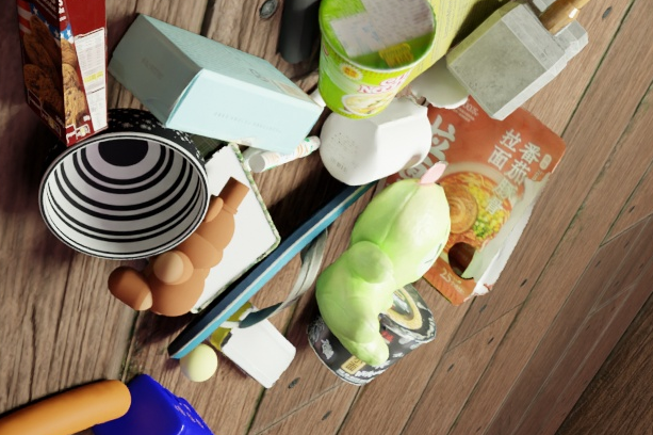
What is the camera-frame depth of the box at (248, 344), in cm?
112.6
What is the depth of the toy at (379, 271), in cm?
100.0
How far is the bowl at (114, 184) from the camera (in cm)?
71.7
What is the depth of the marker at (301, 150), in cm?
89.9
